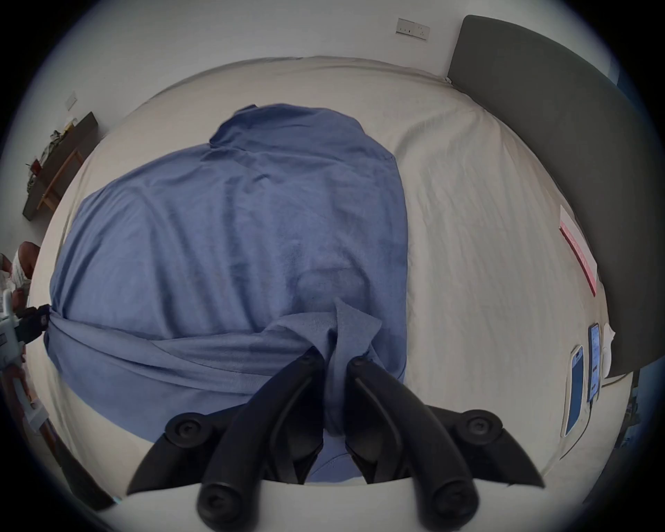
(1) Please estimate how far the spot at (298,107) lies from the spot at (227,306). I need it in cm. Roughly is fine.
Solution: ~26 cm
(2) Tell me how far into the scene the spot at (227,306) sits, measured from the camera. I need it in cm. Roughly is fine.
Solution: ~14 cm
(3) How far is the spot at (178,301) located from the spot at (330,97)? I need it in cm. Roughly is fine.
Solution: ~43 cm
